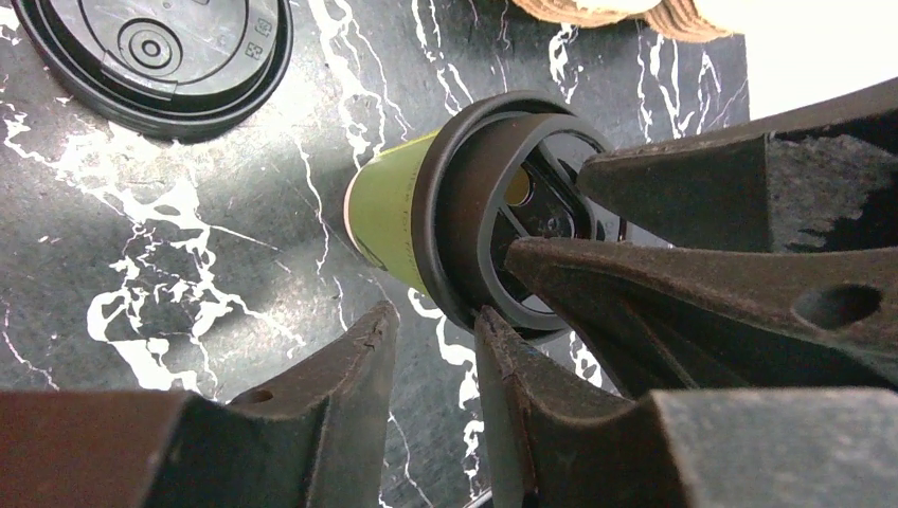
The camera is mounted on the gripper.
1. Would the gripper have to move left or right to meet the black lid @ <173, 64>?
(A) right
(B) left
B
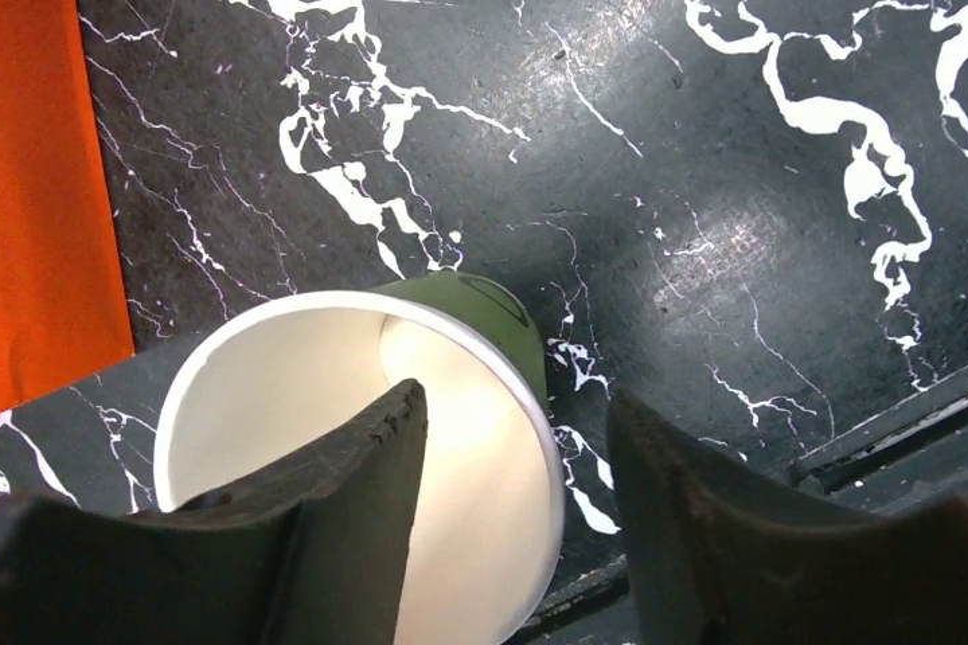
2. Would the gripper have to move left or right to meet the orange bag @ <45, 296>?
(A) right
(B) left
B
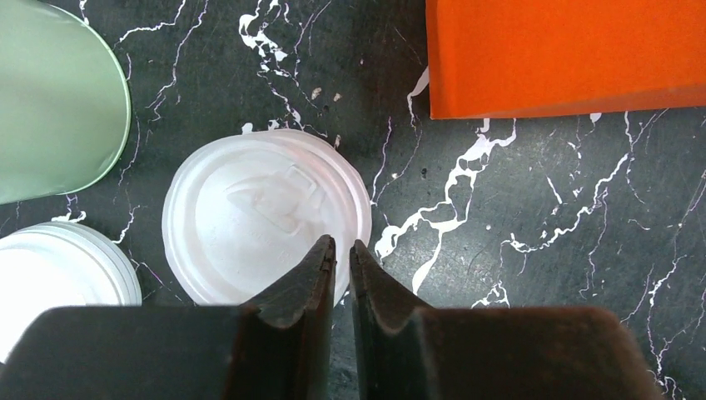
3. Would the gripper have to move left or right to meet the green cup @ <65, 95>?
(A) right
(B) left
B
